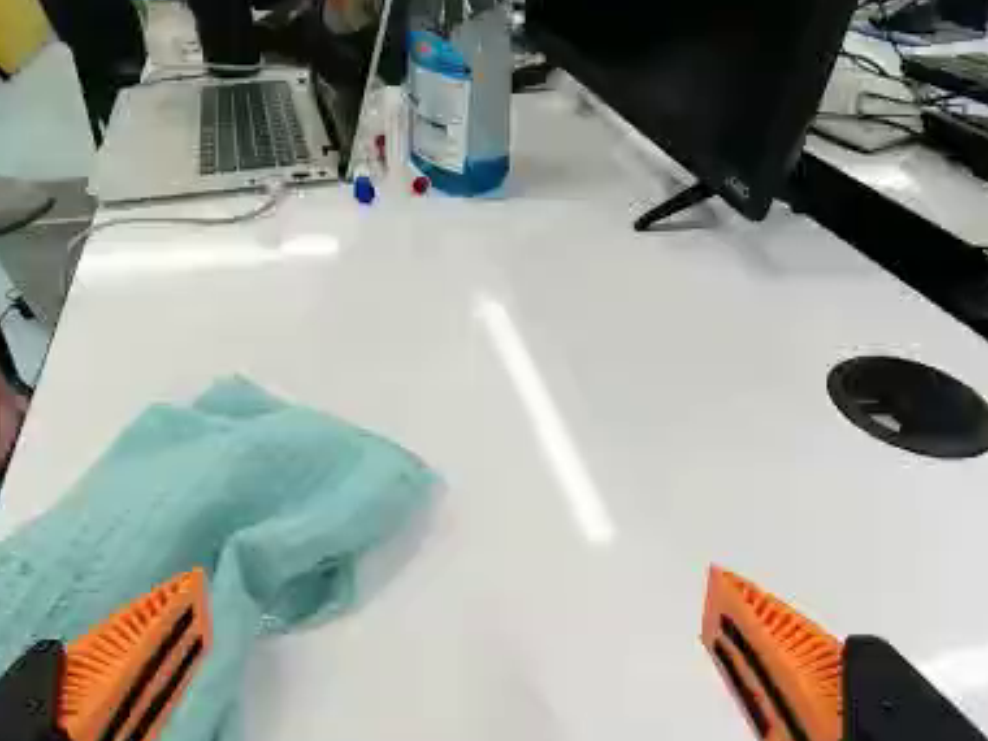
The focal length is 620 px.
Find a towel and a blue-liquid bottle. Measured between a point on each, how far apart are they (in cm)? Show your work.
Towel: pixel (256, 490), depth ~ 26.0 cm
Blue-liquid bottle: pixel (458, 22), depth ~ 47.3 cm
Offset across the image ~ 35.5 cm
Depth offset = 47.3 - 26.0 = 21.3 cm
Total distance = sqrt(offset across the image**2 + depth offset**2) = sqrt(35.5**2 + 21.3**2) = 41.4 cm
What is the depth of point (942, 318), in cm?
41.5
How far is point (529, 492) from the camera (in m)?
0.308
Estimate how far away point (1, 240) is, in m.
1.421
